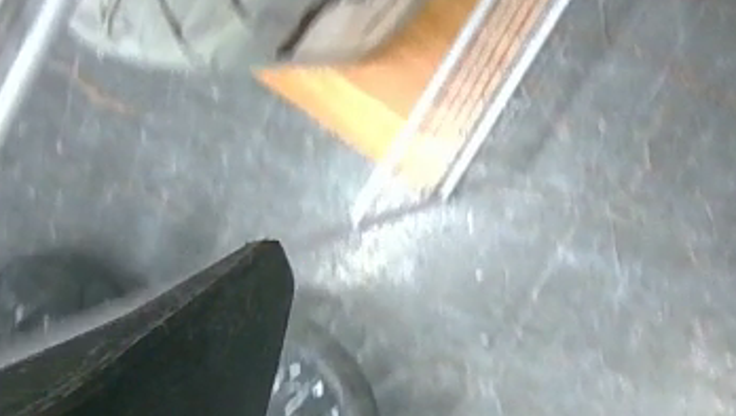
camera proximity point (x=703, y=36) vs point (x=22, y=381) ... point (x=22, y=381)
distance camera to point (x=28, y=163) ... 44 centimetres
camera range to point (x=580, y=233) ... 34 centimetres
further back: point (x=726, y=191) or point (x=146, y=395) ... point (x=726, y=191)
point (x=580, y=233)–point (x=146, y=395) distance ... 26 centimetres
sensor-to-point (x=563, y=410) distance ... 35 centimetres
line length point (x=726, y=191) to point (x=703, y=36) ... 6 centimetres
